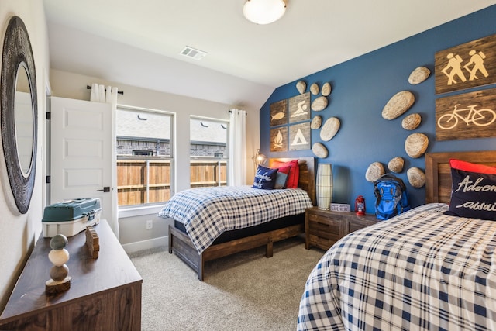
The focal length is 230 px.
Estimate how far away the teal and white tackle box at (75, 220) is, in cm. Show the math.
Opposite edges: (42, 220), (100, 215)
Physical size ~ 37.1 cm
Size in the image = sqrt((100 - 42)**2 + (220 - 215)**2) = 58 px
Depth = focal length * physical size / size in the image = 230 * 37.1 / 58 = 147.1 cm
